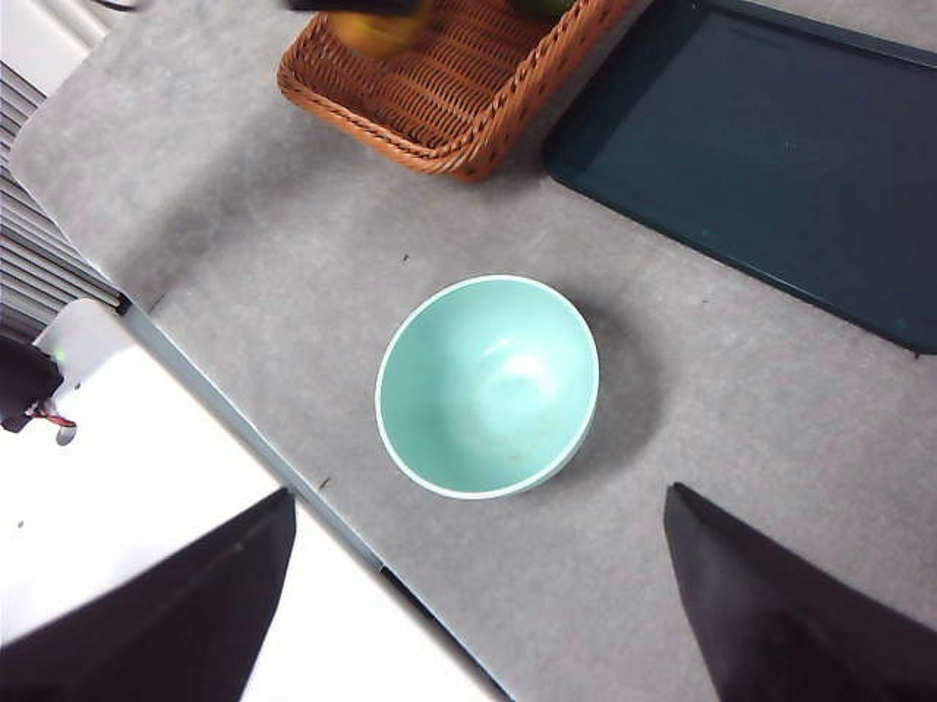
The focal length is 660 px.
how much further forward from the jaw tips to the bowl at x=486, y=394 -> 0.245 m from the fingertips.
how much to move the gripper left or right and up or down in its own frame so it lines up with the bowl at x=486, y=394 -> Shift 0.003 m to the right and 0.092 m down.
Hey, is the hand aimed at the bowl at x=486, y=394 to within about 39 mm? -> no
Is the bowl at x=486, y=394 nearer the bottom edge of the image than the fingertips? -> No.
